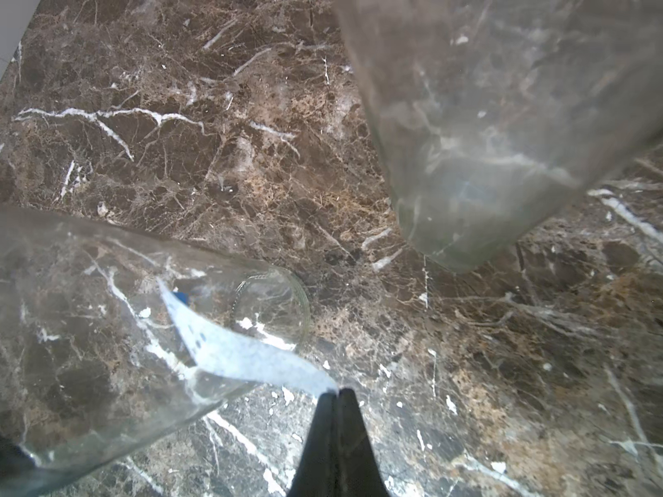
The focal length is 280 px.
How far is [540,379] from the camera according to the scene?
154 millimetres

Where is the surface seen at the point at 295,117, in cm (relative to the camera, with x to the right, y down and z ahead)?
(-3.0, -10.2, 23.2)

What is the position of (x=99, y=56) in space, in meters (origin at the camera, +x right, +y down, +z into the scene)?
(-0.272, -0.209, 0.330)

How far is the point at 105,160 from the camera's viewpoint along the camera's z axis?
29.4 cm

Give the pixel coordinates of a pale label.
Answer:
(242, 353)

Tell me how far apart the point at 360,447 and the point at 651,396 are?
173mm

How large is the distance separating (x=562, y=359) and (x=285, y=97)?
10.23 inches

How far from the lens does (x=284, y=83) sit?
0.794 ft

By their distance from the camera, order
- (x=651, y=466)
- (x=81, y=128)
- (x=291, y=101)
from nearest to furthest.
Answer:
(x=651, y=466), (x=291, y=101), (x=81, y=128)

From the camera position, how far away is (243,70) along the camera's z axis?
0.847 ft

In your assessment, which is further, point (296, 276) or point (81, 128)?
point (81, 128)

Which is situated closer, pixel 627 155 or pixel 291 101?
pixel 627 155

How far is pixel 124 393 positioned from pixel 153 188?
16.9 cm

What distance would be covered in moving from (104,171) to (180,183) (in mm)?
105

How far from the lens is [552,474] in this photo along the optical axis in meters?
0.146

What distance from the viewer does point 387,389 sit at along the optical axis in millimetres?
176

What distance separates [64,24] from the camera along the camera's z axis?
0.364m

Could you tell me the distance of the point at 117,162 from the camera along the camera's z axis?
288 mm
